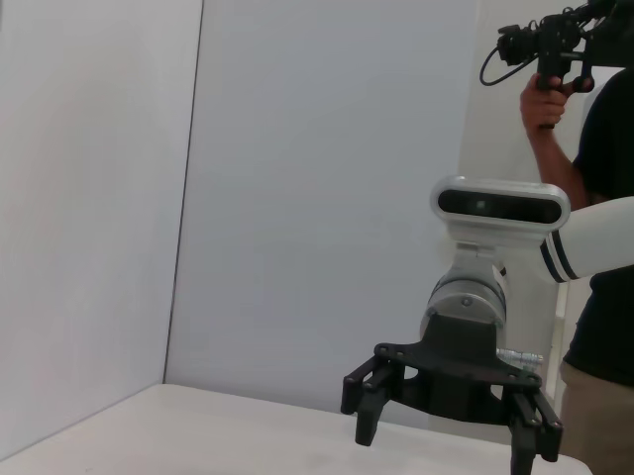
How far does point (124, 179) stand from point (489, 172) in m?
1.373

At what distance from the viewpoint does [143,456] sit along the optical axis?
632 mm

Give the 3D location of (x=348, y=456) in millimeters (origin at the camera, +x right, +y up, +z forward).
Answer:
(43, -248, 692)

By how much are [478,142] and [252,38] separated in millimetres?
1156

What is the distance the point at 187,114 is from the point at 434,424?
559mm

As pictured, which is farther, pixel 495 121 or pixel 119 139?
pixel 495 121

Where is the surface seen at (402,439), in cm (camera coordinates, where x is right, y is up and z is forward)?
(11.6, -25.3, 76.7)

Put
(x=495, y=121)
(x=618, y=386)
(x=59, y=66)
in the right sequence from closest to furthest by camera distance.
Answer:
(x=59, y=66) → (x=618, y=386) → (x=495, y=121)

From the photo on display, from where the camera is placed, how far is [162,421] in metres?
0.742

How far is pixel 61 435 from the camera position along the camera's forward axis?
657mm

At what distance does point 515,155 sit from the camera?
1837 mm

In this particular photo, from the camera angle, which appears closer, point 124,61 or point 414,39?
point 124,61

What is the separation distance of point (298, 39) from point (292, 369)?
0.470m

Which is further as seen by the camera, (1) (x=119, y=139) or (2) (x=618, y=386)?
(2) (x=618, y=386)

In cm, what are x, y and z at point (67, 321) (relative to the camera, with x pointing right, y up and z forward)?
(-25.5, -8.5, 63.9)

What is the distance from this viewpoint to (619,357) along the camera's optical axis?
105.6 centimetres

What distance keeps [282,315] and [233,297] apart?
0.251 ft

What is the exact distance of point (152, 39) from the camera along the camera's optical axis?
0.750 metres

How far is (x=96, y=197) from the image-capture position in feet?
2.184

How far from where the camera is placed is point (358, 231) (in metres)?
0.844

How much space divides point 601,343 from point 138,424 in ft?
2.641

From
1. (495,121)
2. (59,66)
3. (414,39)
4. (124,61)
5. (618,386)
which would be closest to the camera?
(59,66)

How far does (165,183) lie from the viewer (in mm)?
826
